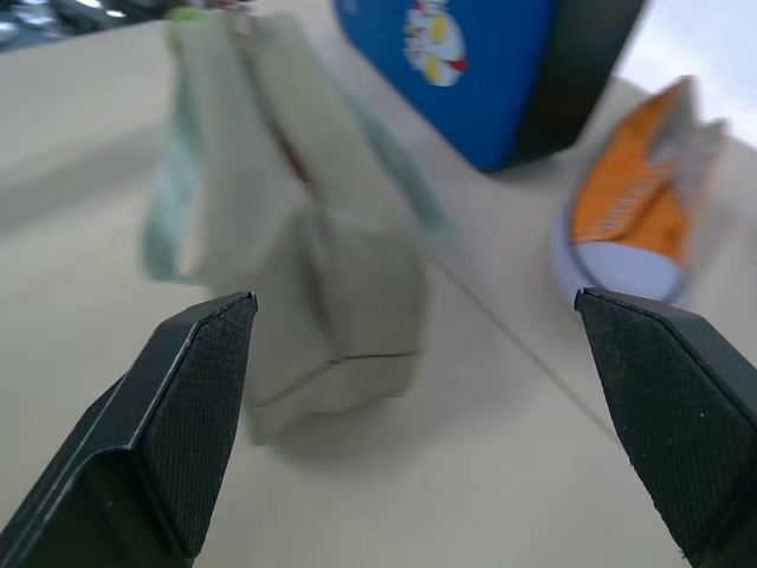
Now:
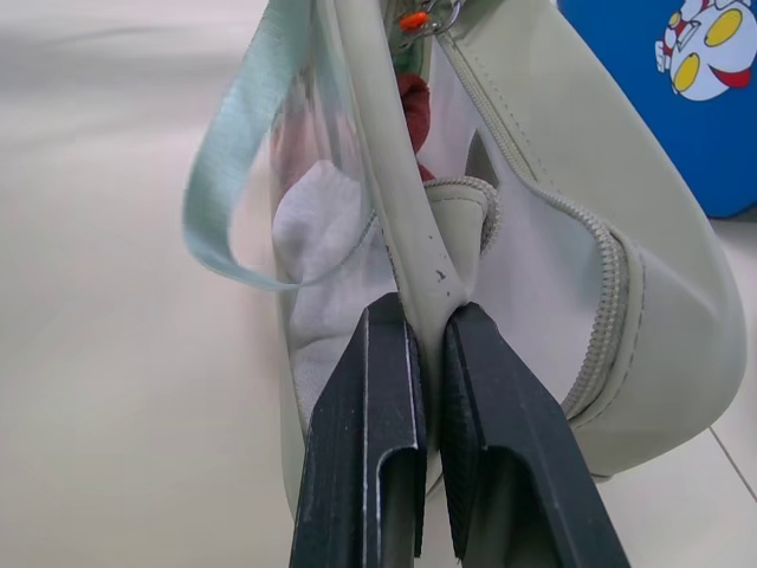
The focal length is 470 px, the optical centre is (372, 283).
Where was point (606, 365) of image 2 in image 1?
moved
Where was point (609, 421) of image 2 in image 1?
moved
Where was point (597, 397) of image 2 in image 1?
moved
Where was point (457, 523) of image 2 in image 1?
on the gripper
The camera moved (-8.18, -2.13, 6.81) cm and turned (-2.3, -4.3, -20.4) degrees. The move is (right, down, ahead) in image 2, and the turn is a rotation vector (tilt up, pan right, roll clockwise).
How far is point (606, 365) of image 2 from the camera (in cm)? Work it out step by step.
In image 1: it moved, so can't triangulate
Depth ≈ 8.1 cm
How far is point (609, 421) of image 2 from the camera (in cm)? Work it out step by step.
In image 1: it moved, so can't triangulate
Depth ≈ 8.4 cm
